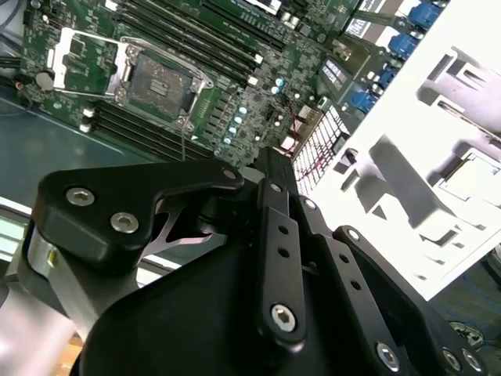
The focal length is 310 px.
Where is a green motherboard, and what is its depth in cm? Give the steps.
Position in the image: (149, 74)
Opposite edges: (26, 83), (316, 83)
Size in the image = 316 - 26 = 290 px
Physical size: about 31.7 cm
Depth = focal length * physical size / size in the image = 310 * 31.7 / 290 = 33.9 cm
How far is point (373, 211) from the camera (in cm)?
42.2
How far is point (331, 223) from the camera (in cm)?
44.8
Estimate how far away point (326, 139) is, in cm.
26.6
